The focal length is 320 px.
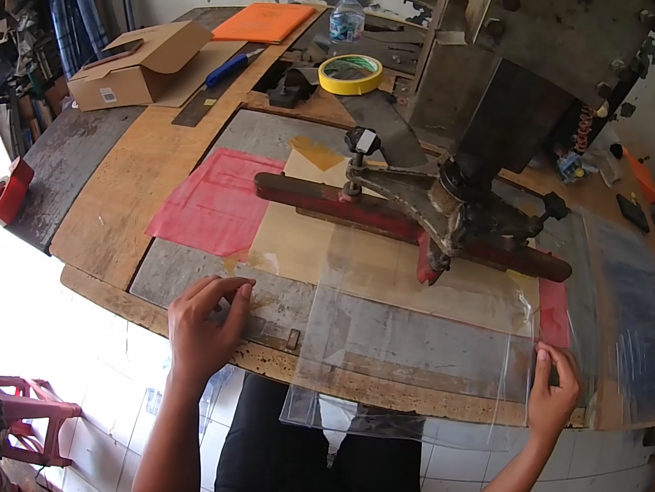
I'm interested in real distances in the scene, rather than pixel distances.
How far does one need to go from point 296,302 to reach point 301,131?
1.041ft

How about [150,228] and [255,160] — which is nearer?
[150,228]

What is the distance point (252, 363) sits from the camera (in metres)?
0.351

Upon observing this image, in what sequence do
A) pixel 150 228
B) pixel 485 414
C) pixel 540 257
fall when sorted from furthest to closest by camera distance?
pixel 150 228
pixel 540 257
pixel 485 414

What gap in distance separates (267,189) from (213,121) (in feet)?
0.826

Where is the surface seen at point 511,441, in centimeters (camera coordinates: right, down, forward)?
(22.4, 23.4, 27.8)

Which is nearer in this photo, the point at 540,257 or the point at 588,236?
the point at 540,257

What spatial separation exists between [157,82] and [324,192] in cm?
47.4

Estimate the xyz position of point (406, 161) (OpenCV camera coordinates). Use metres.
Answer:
(0.099, -0.105, 0.376)

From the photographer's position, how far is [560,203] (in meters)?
0.305

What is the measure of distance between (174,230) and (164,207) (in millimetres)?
50

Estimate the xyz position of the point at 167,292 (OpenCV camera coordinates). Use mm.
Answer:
(-212, 60, 376)

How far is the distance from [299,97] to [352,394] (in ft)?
1.768

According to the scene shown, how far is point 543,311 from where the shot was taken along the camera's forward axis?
0.408 metres

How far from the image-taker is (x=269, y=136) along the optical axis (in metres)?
0.530

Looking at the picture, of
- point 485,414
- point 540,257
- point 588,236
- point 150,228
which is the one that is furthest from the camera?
point 588,236

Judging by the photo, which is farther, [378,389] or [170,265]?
[170,265]

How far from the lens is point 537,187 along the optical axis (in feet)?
1.764

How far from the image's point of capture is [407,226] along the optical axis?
396 mm

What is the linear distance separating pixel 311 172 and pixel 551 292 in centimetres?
44.4

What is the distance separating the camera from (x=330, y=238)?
433mm

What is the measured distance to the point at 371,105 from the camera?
0.390m

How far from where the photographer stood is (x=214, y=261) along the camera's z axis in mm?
403
